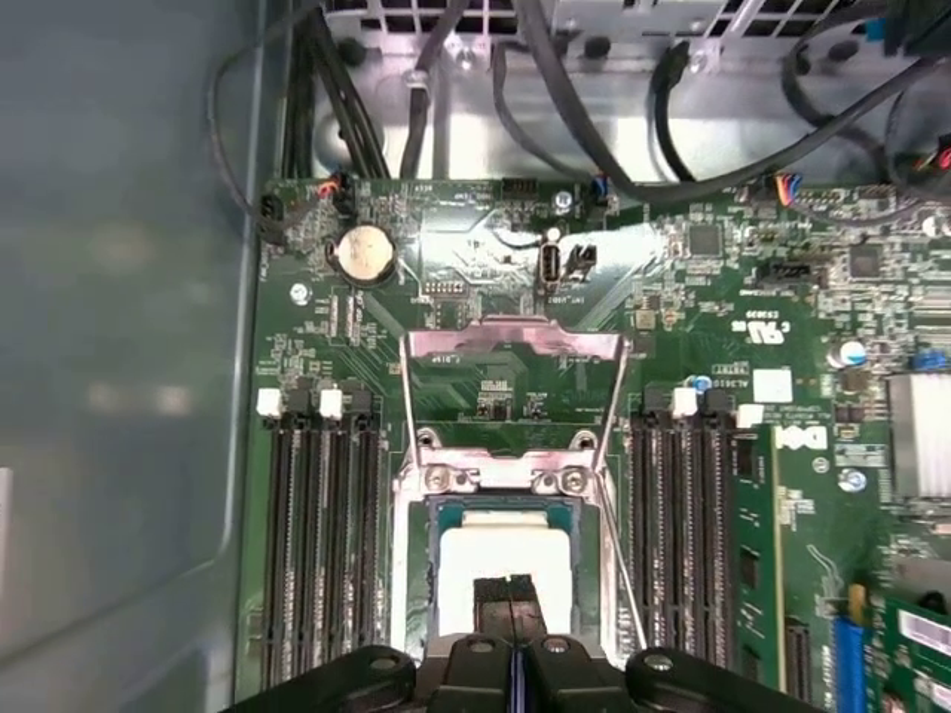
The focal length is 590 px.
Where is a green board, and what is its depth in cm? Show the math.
Location: (737, 297)
Edges: (250, 436), (887, 447)
Size in pixels = sqrt((887 - 250)^2 + (447 - 436)^2) = 637 px
True size: about 22.3 cm
Distance = focal length * true size / size in pixels = 590 * 22.3 / 637 = 20.7 cm
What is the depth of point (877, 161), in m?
0.218
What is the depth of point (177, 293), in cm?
16.4
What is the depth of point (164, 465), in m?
0.158
